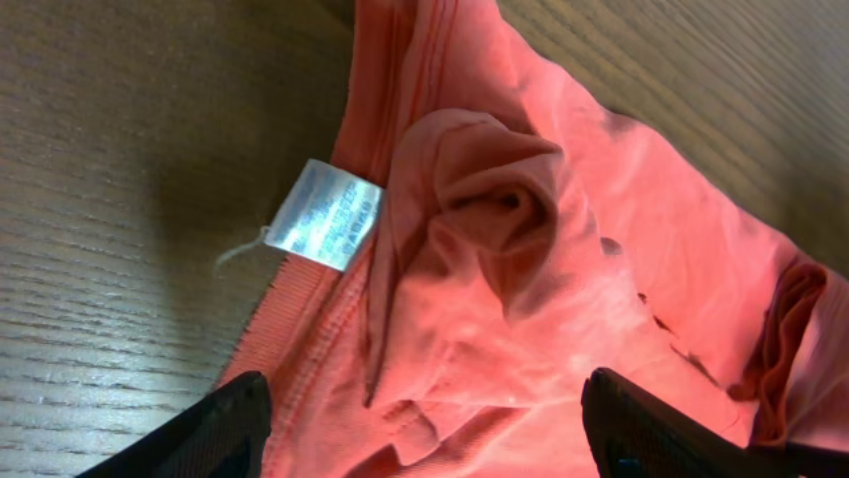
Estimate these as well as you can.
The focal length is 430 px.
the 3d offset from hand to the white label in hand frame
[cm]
left by 3.3 cm; up by 1.6 cm; forward by 6.0 cm

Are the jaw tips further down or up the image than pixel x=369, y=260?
down

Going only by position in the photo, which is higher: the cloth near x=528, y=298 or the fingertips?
the cloth near x=528, y=298

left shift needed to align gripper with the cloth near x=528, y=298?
no

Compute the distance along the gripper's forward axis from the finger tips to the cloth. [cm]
5.5 cm

